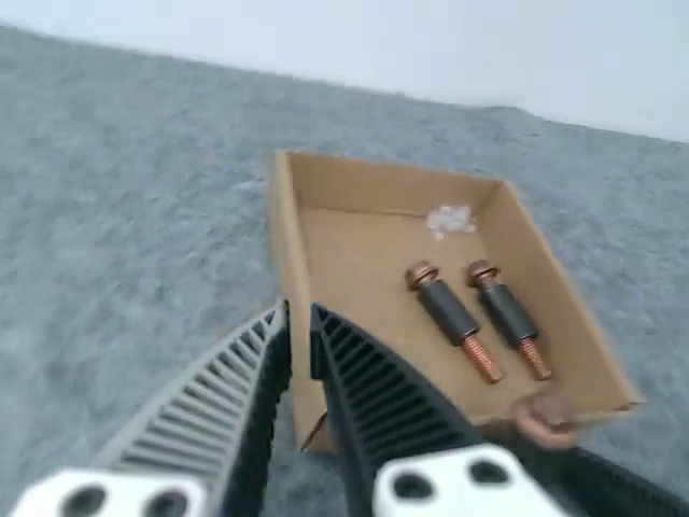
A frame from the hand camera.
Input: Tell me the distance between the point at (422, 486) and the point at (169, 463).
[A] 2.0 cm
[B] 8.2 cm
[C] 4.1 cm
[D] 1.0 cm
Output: C
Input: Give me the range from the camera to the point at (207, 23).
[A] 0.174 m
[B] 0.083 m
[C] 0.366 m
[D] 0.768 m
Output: C
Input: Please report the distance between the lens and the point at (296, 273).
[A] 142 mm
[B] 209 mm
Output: B
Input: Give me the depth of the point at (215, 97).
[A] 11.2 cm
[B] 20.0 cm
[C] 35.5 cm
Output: C
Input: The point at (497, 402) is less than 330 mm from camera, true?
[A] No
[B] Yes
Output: B
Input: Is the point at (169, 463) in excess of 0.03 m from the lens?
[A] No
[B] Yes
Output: B
